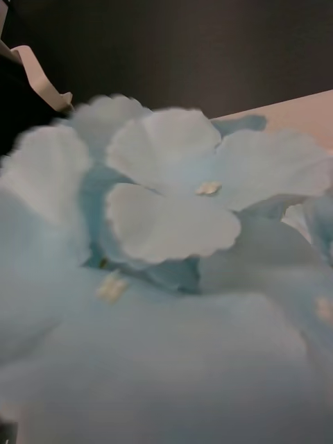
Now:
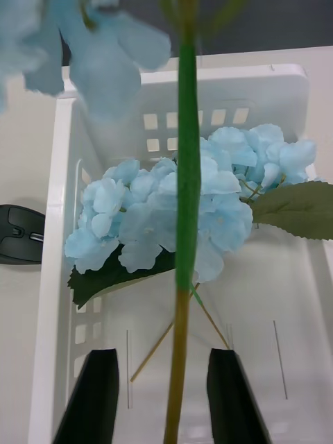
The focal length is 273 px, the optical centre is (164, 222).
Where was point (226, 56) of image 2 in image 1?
[268, 107]
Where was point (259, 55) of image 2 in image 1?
[306, 99]
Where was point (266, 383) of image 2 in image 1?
out of view
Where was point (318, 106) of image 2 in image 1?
out of view
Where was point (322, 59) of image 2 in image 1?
out of view
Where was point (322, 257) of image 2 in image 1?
out of view
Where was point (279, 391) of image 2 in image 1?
out of view
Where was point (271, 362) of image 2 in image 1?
out of view
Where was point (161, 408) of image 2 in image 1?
out of view
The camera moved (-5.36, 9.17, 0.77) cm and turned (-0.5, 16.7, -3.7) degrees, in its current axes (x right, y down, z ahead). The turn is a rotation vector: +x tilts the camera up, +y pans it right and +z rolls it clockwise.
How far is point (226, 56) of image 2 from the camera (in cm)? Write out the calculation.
Same point in image 1: (268, 107)
Lens distortion: small
Without the rotation = (268, 107) rotated by (0.5, -16.7, 3.7) degrees = (191, 116)
Shift in y = 116 − 56 = 60 px
Pixels from centre = 116 − 222 = -106 px
Depth = (focal length × move down − pixels from centre × move ahead) / shift = (273 × 9.17 − (-106) × 0.77) / 60 = (2503.41 − (-81.62)) / 60 = 2585.03 / 60 = 43.1 cm
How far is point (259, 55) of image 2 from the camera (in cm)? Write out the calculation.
Same point in image 1: (306, 99)
Lens distortion: small
Without the rotation = (306, 99) rotated by (0.5, -16.7, 3.7) degrees = (223, 115)
Shift in y = 115 − 55 = 60 px
Pixels from centre = 115 − 222 = -107 px
Depth = (focal length × move down − pixels from centre × move ahead) / shift = (273 × 9.17 − (-107) × 0.77) / 60 = (2503.41 − (-82.39)) / 60 = 2585.8 / 60 = 43.1 cm
